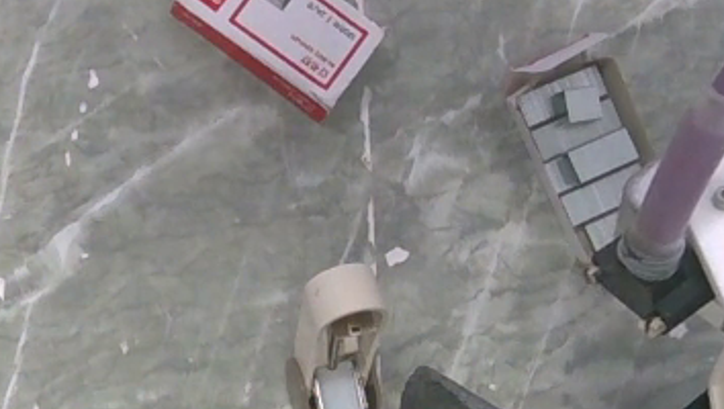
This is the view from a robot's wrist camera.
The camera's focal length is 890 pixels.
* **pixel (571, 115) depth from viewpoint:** 35 cm
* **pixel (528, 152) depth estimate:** 36 cm
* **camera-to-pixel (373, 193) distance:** 34 cm
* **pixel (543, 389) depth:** 34 cm
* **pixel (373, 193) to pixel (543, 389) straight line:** 10 cm
